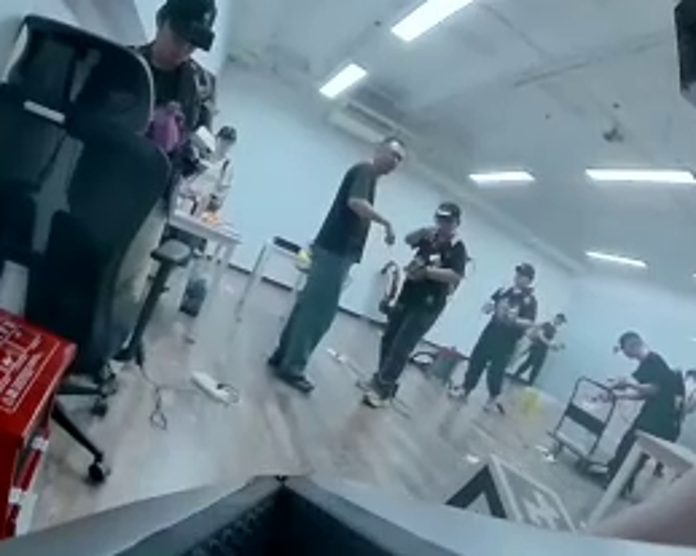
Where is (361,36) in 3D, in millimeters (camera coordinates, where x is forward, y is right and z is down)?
(4268, 225, -2734)

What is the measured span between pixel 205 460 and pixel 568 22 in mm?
3902

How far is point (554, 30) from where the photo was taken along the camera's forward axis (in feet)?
10.036

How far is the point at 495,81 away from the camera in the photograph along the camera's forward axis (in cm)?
425.0

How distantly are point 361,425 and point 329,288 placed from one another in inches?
35.66

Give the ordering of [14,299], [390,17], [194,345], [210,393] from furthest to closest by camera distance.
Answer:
[390,17] > [194,345] > [210,393] > [14,299]

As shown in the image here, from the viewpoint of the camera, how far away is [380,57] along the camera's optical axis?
4.592 metres

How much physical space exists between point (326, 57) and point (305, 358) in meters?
4.096

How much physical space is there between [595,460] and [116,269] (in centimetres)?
455.2

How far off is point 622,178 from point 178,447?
4.772 m

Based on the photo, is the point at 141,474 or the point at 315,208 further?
the point at 315,208

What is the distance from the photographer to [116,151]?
27.80 inches

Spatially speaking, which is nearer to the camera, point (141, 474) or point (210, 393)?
point (141, 474)

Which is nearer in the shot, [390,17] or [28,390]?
[28,390]

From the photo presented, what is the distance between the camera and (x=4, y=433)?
41.1 cm

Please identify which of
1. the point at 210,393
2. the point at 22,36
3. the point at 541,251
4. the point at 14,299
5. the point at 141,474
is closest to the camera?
the point at 22,36

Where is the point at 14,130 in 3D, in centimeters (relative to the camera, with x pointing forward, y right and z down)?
(62.3, -65.6, -30.8)

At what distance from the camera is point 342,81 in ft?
15.228

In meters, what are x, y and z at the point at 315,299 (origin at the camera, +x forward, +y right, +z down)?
(2.667, -0.208, 0.142)

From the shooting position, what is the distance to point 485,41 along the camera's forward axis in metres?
3.616

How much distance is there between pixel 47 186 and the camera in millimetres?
694

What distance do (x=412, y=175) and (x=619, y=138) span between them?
2.697m

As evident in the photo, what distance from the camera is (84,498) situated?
916 mm
